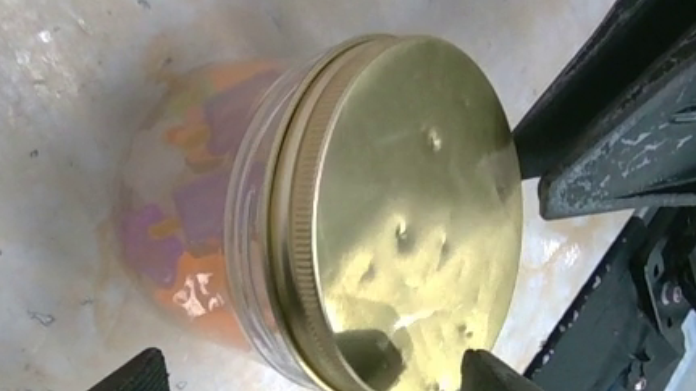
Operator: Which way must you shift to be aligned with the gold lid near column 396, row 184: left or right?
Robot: right
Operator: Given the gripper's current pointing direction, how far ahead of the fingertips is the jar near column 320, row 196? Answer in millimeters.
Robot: around 14 mm
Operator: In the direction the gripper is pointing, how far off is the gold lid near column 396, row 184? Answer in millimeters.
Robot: around 27 mm
